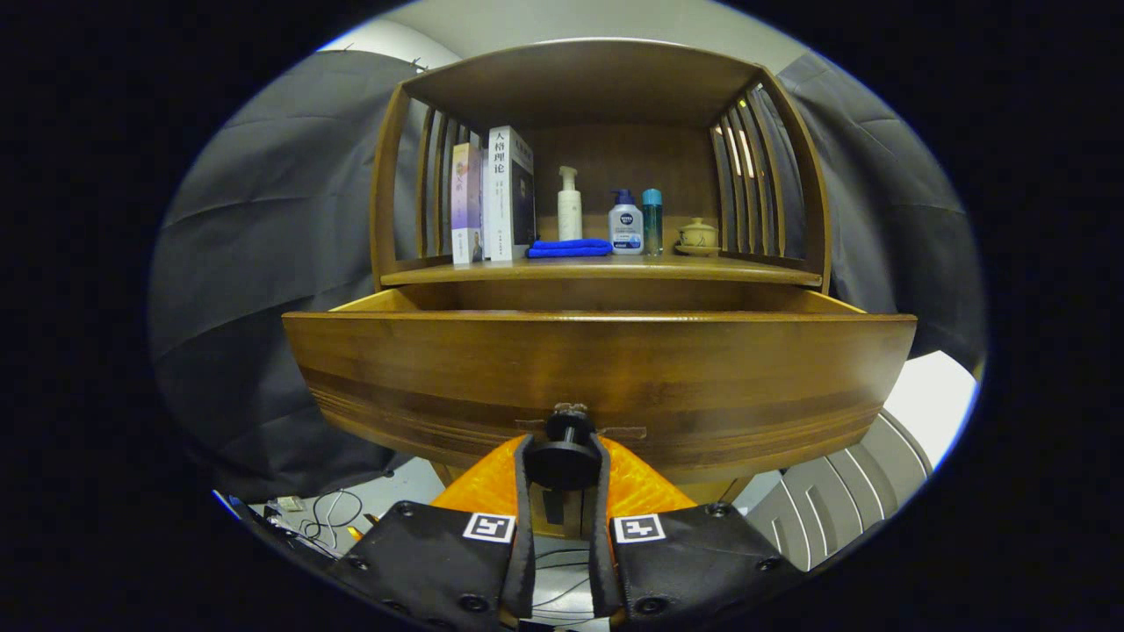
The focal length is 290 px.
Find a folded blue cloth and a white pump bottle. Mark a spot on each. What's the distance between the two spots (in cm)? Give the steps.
Folded blue cloth: pixel (568, 251), depth ≈ 43.7 cm
White pump bottle: pixel (568, 207), depth ≈ 47.1 cm
Offset across the image ≈ 10.8 cm
Depth offset = 47.1 - 43.7 = 3.4 cm
Total distance = √(offset across the image² + depth offset²) = √(10.8² + 3.4²) = 11.3 cm
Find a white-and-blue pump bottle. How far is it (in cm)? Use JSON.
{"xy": [626, 223], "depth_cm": 46.0}
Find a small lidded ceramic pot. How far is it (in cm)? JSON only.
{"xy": [698, 236], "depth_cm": 45.8}
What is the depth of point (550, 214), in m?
0.572
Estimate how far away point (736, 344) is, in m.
0.137
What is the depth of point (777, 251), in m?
0.314
